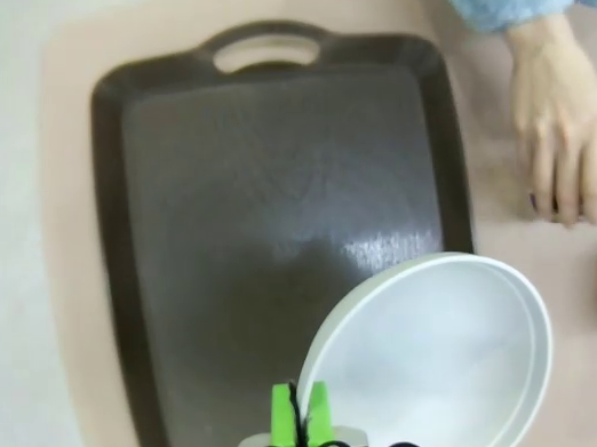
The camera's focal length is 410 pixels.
I'm trying to figure out if the bare tray at <264, 196> or the bowl at <440, 350> is closer to the camera. Which?
A) the bare tray
B) the bowl
B) the bowl
which one closer to camera, the surface at <525, 33> or the surface at <136, 428>?
A) the surface at <136, 428>
B) the surface at <525, 33>
B) the surface at <525, 33>
What's the camera depth reading for the surface at <385, 208>?
A) 207 millimeters
B) 79 millimeters
C) 128 millimeters
D) 335 millimeters
D) 335 millimeters
How much more depth does the surface at <207, 192> have than the surface at <470, 296>?
A) 154 millimeters
B) 218 millimeters
A) 154 millimeters
If I drew a straight line from the surface at <207, 192> to the bowl at <440, 350>, how long would it be?
A) 110 millimeters
B) 405 millimeters
C) 58 millimeters
D) 211 millimeters
D) 211 millimeters
What's the range from the camera to the surface at <313, 182>?
A) 324 millimeters
B) 132 millimeters
C) 84 millimeters
D) 207 millimeters
A) 324 millimeters
